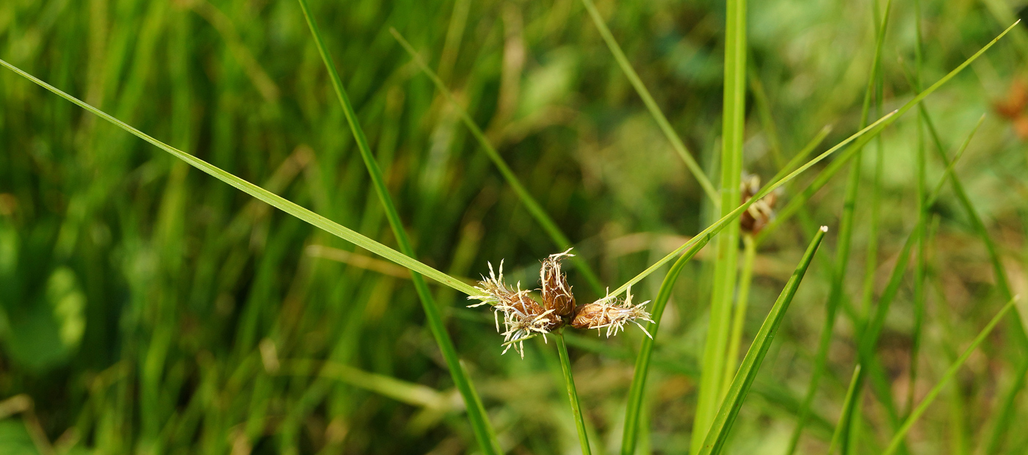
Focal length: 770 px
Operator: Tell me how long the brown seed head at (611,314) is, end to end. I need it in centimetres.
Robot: 1.4 cm.
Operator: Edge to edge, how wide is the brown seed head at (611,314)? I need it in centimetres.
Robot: 0.7 cm.
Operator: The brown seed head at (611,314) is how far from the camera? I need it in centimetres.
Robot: 13.8 cm.
